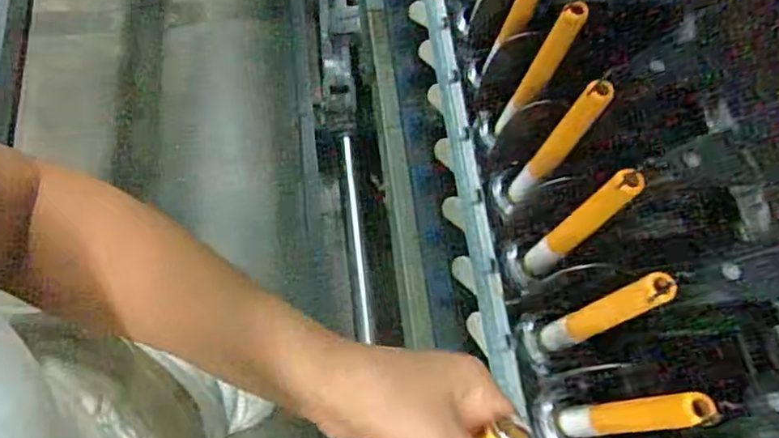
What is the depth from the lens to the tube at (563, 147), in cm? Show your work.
Opposite edges: (609, 81), (512, 204)
True span across the view ≈ 12.9 cm
Apparent span = √((609 - 512)² + (204 - 81)²) = 157 px
Focal length ≈ 630 px
Depth = focal length · true span / apparent span = 630 · 12.9 / 157 = 51.8 cm
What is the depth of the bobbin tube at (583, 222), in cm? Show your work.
Opposite edges: (524, 273), (641, 172)
True span across the view ≈ 12.1 cm
Apparent span = √((641 - 524)² + (273 - 172)²) = 155 px
Depth = focal length · true span / apparent span = 630 · 12.1 / 155 = 49.2 cm
